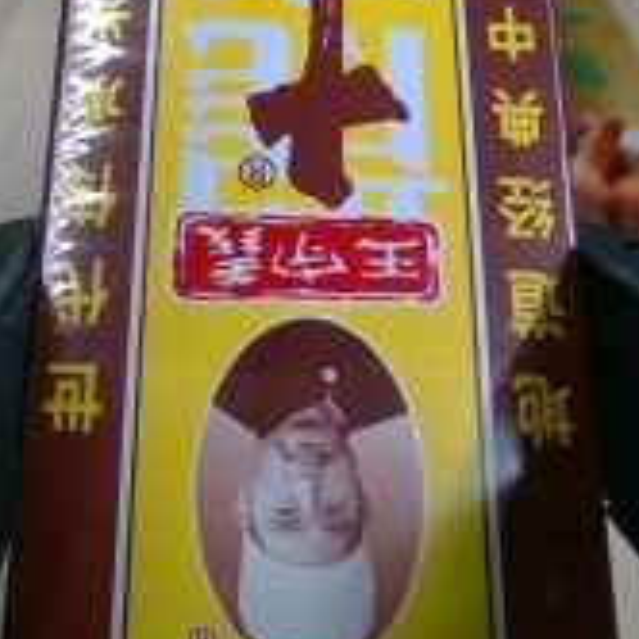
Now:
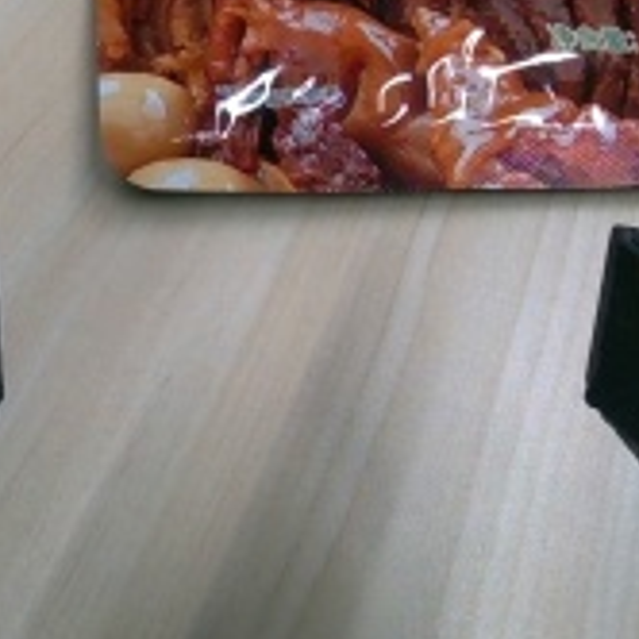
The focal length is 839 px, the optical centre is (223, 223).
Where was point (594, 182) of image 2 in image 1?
hidden
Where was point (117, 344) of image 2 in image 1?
out of view
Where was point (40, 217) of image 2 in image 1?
hidden
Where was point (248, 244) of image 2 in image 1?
hidden
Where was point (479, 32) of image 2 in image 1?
hidden
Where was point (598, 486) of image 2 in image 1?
out of view
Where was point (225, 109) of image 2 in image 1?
hidden
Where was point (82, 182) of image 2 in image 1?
hidden
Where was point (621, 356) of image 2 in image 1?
on the gripper
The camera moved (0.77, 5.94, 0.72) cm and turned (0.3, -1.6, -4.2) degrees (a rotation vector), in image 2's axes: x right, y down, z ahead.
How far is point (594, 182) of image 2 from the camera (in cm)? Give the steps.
In image 1: hidden, so can't triangulate
Depth ≈ 17.2 cm
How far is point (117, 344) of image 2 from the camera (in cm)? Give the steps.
In image 1: out of view, so can't triangulate
Depth ≈ 14.8 cm
